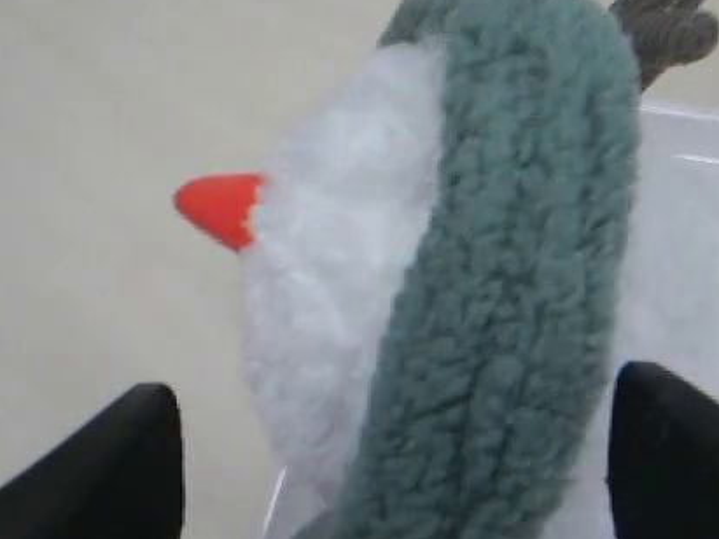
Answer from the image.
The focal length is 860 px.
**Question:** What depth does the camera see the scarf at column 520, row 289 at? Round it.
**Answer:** 5 inches

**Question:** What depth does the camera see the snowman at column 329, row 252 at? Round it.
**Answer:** 7 inches

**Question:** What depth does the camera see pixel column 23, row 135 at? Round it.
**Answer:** 17 inches

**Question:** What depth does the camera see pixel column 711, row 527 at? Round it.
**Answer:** 3 inches

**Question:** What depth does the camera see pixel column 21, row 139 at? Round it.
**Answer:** 17 inches

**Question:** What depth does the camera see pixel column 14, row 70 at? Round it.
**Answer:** 17 inches

